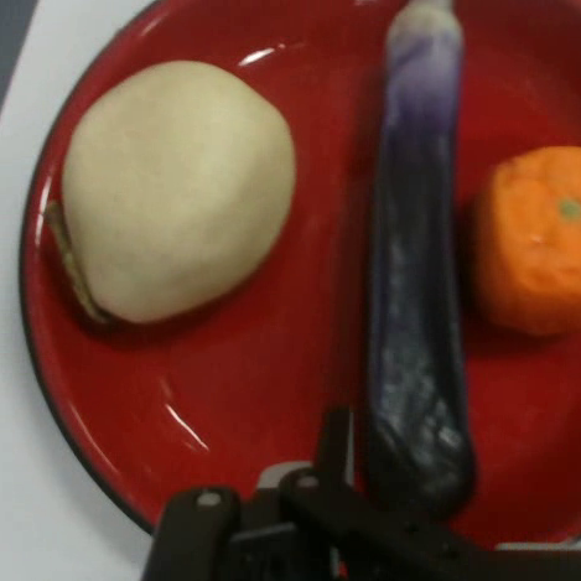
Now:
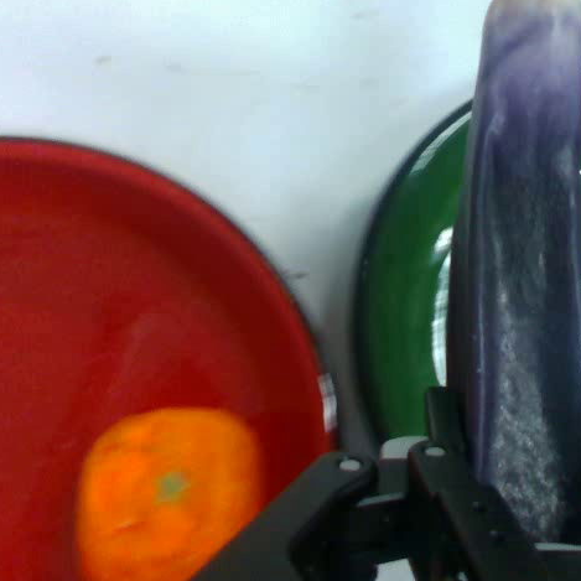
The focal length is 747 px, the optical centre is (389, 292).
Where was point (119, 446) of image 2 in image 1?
[519, 176]
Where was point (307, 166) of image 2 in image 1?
out of view
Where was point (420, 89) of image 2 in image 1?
out of view
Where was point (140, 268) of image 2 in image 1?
[475, 51]
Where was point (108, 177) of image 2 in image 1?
out of view
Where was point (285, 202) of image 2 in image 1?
out of view
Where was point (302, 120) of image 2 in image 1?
out of view
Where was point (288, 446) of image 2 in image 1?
out of view
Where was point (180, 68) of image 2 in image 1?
out of view
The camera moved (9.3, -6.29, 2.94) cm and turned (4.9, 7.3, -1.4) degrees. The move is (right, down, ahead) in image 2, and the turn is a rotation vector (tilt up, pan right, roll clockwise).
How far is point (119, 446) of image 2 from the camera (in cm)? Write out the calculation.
Same point in image 1: (519, 176)
Lens distortion: small
Without the rotation = (519, 176) rotated by (-4.9, -7.3, 1.4) degrees = (424, 244)
Disparity in x = 424 − 119 = 305 px
Pixels from centre = 424 − 389 = 35 px
Depth = (focal length × move right − pixels from centre × move ahead) / disparity = (747 × 9.3 − 35 × 2.94) / 305 = (6947.1 − 102.9) / 305 = 6844.2 / 305 = 22.4 cm
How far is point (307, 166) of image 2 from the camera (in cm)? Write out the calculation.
Same point in image 1: out of view, so can't triangulate
Depth by eye ≈ 31.5 cm
